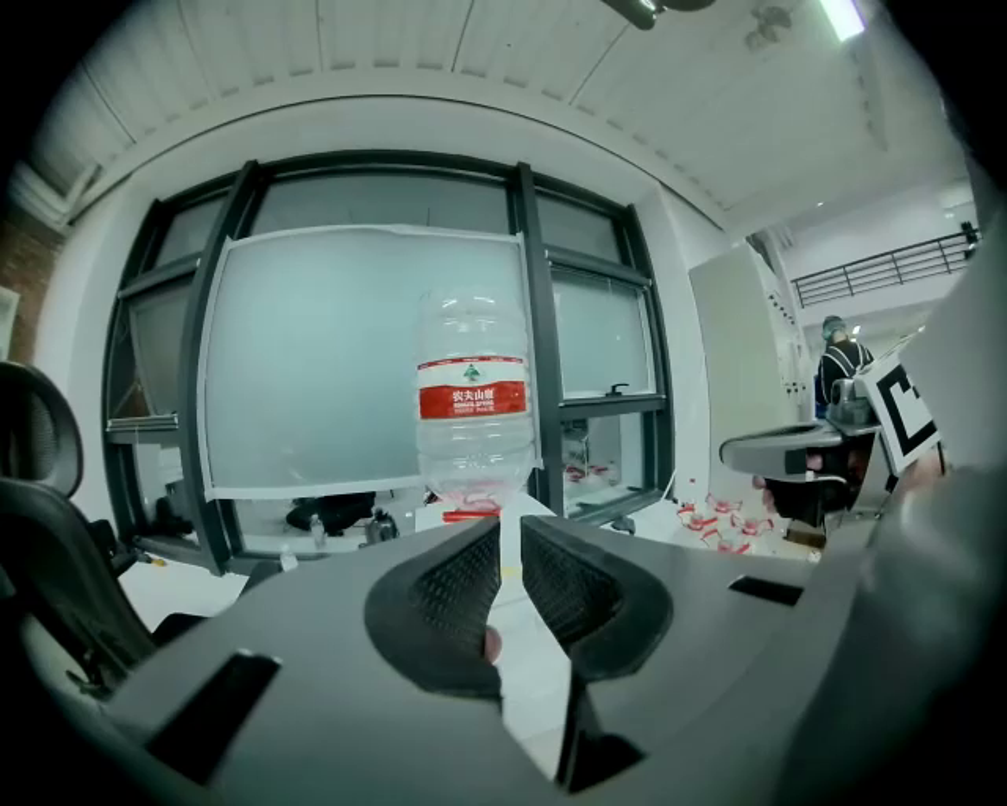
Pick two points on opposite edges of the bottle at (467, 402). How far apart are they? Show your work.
Real size ≈ 19.4 cm
Endpoints: (419, 402), (529, 402)
Apparent size = 529 − 419 = 110 px
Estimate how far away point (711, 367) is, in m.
1.081
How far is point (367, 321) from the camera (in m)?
0.884
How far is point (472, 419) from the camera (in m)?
0.379
